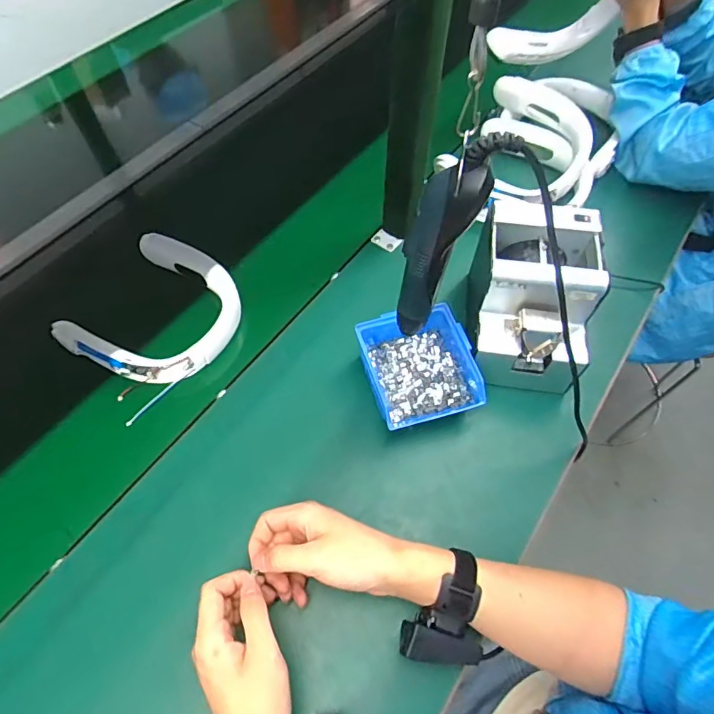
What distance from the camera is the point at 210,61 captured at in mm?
1863

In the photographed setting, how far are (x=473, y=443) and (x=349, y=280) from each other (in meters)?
0.276

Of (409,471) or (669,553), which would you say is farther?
(669,553)

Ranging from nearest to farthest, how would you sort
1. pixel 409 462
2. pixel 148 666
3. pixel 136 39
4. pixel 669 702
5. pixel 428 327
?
pixel 669 702 < pixel 148 666 < pixel 409 462 < pixel 428 327 < pixel 136 39

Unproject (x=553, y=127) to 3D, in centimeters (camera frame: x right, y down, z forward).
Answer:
(32.9, -38.4, 80.2)

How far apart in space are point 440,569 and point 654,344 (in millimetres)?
878

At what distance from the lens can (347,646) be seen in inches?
18.48

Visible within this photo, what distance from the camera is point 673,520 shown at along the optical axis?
1437mm

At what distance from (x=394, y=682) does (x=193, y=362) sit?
422mm

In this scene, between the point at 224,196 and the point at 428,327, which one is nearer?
the point at 428,327

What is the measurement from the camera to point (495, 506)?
54.3 centimetres

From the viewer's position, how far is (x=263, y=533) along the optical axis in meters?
0.470

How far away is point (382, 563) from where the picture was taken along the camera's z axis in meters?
0.425

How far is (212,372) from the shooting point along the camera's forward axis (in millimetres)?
663

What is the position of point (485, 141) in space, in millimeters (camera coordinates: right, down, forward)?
(79, -133, 295)

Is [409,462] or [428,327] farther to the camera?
[428,327]

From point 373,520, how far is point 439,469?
0.097 metres

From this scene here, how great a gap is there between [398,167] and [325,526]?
45.5 cm

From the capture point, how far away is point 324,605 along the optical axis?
48.1 centimetres

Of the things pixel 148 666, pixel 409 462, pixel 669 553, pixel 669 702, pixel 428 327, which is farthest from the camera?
pixel 669 553

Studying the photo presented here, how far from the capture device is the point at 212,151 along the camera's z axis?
1.442 metres

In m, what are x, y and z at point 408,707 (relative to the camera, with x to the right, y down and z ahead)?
(0.048, 0.329, 0.450)

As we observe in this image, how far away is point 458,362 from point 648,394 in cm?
147.1
